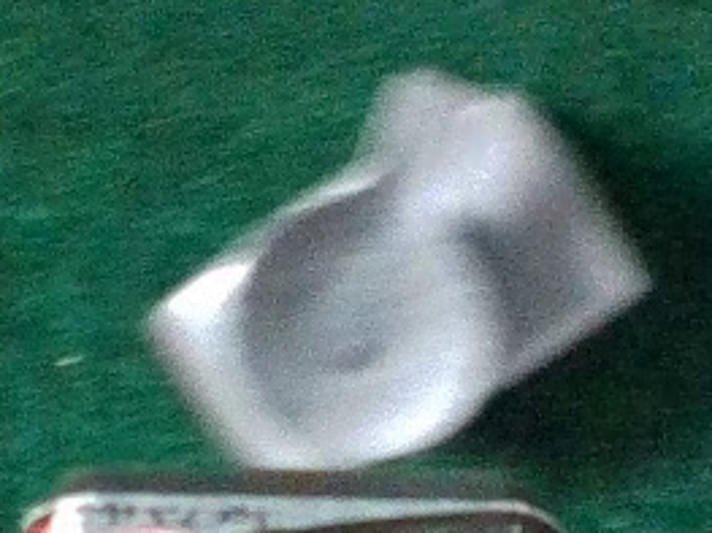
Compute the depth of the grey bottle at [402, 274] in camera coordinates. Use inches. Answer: 9.2 inches.
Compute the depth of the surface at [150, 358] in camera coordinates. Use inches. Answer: 13.2 inches.
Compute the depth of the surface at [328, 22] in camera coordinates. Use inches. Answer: 12.8 inches.
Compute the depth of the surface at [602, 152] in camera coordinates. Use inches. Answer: 12.7 inches.
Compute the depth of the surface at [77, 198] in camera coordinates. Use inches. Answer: 13.1 inches.
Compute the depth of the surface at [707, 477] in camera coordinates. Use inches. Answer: 12.8 inches.
